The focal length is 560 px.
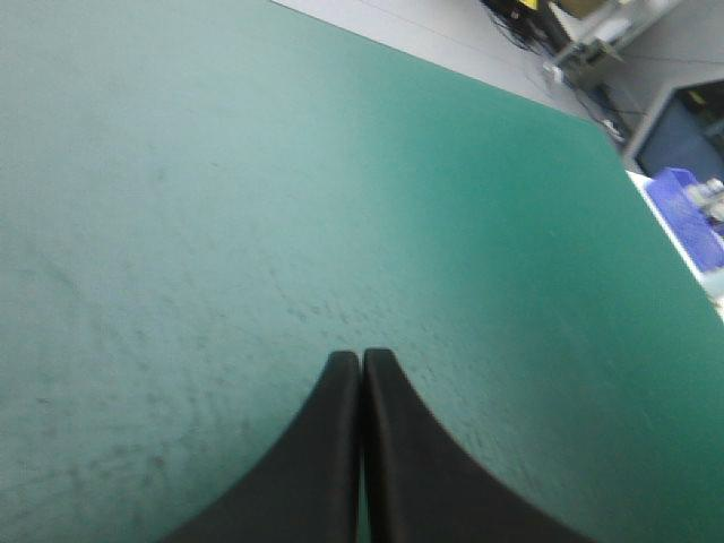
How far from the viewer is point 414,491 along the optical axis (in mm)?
68

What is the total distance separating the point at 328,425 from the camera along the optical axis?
3.35 inches

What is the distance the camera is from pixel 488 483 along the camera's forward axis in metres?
0.07

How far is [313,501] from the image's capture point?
66 millimetres

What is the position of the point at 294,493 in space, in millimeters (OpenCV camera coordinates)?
(-7, 30, 68)

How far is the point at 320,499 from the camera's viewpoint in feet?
0.22

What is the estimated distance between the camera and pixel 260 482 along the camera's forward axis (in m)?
0.07

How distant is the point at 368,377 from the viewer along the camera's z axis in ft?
0.34

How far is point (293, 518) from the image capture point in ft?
0.20

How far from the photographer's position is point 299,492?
6.8 centimetres
